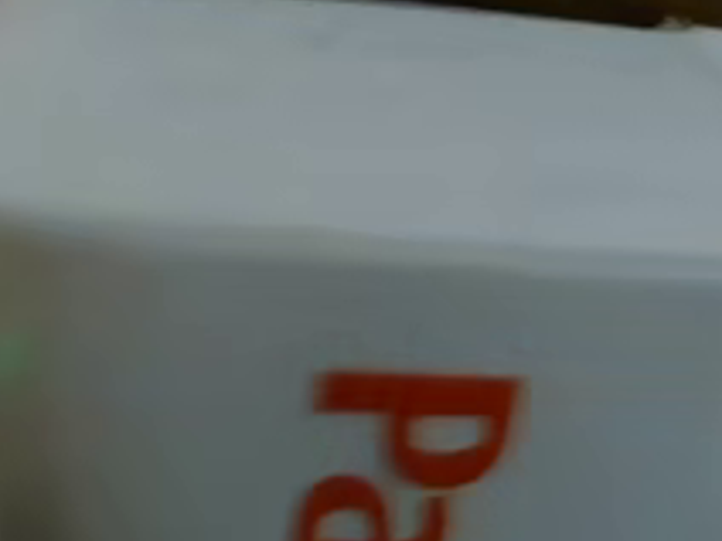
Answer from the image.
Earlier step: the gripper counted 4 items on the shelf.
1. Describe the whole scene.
A pale whitish-grey object fills nearly all of the view, with a lighter band above and a darker face below. Red lettering, turned sideways, runs off the bottom edge. A strip of dark brown shows along the top, and the image is blurry.
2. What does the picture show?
A blurry close-up of a pale, box-like object with large red letters printed sideways on it.
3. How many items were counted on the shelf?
The gripper counted 4 items on the shelf.
4. Estimate the true distance between the white box at (386, 253) and the spot at pixel (563, 28). Give it in mm.
The estimated distance from the spot at pixel (563, 28) to the white box at (386, 253) is 25 mm.
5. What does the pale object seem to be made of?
Probably cardboard or paper
